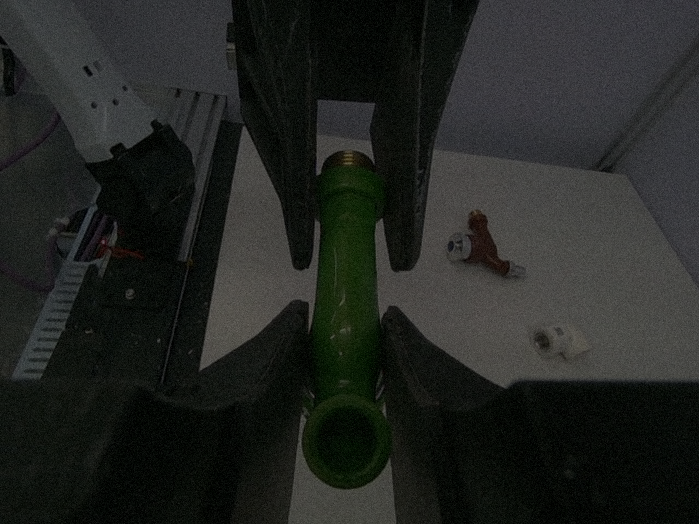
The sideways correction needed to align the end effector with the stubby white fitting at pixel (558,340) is nine inches right.
